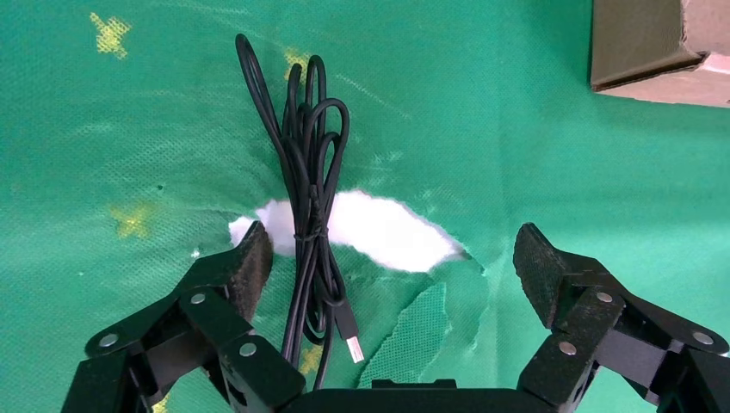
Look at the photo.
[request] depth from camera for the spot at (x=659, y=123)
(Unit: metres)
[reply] Roughly 0.222 metres.
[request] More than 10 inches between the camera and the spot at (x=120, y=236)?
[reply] No.
